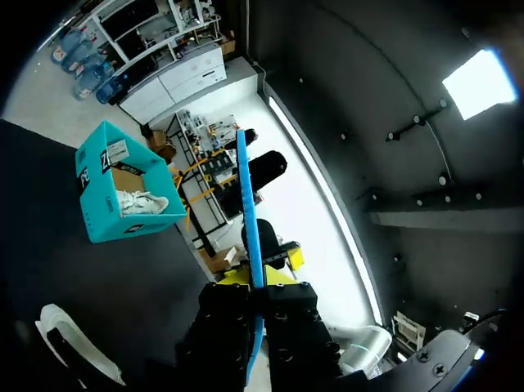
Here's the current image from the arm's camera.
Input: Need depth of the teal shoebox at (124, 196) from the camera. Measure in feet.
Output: 1.3 ft
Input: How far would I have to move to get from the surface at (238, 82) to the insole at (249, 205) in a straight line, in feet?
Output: 12.1 ft
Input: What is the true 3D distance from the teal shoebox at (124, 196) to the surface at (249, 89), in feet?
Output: 12.4 ft
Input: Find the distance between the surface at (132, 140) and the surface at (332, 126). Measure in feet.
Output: 11.2 ft
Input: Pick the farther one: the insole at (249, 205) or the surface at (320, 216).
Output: The surface at (320, 216)
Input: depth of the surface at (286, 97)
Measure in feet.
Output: 10.2 ft
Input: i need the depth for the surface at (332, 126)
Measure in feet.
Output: 9.9 ft
